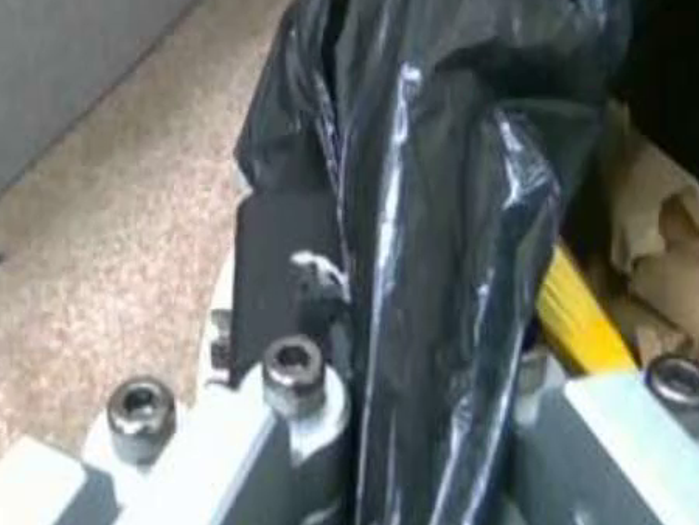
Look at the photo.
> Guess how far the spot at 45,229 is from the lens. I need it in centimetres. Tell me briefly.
Relative to the camera, the spot at 45,229 sits at a depth of 51.2cm.
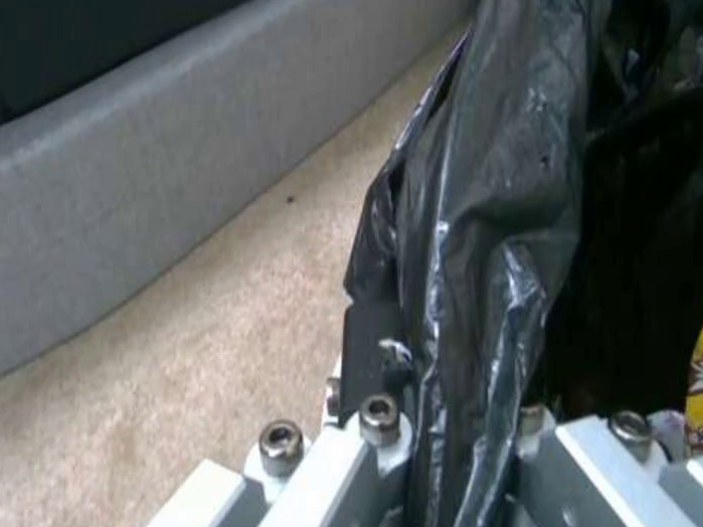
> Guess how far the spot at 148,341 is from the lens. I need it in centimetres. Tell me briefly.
Relative to the camera, the spot at 148,341 sits at a depth of 48.7cm.
